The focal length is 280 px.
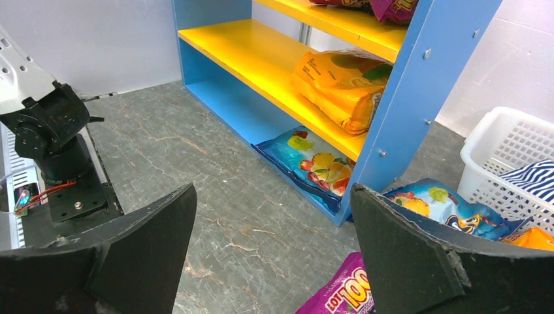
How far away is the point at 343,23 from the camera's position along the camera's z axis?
0.305 meters

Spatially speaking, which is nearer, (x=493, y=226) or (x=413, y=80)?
(x=413, y=80)

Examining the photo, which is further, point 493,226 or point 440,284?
point 493,226

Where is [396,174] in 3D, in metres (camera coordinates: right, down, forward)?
(0.209, 0.029, 0.488)

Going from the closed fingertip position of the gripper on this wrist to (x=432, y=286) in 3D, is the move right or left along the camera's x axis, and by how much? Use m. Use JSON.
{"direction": "right", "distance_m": 0.042}

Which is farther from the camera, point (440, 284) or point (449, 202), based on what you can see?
point (449, 202)

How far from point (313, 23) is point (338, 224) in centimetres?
28.6

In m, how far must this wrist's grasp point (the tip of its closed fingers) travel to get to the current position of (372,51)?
0.205

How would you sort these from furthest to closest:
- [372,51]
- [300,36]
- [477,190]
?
[300,36]
[477,190]
[372,51]

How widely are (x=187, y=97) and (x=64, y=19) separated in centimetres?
28.5

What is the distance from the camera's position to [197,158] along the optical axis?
1.720ft

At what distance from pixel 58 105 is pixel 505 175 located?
75.6 cm

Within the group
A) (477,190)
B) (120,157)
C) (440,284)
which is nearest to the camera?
(440,284)

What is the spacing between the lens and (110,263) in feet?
0.237

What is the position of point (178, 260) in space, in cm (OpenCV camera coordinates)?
(-4.2, 4.4, 12.2)

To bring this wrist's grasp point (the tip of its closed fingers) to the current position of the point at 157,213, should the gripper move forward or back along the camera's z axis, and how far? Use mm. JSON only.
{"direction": "back", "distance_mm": 48}

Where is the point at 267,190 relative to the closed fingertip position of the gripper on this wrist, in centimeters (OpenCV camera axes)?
(-1.2, 3.8, 33.4)

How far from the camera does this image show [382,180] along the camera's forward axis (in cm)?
44.2

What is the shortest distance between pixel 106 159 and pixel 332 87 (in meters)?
0.411

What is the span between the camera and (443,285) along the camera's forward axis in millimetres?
68

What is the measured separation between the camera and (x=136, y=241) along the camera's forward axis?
0.085 meters

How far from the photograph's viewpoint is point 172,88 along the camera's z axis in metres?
0.696

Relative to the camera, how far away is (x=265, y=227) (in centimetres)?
42.8

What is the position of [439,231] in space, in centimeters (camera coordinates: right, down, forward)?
(4.9, 2.2, 8.4)

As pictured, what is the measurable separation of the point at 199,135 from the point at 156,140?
0.083 metres

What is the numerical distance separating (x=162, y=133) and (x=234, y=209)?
0.239 m

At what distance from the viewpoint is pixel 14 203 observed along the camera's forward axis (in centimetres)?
41.5
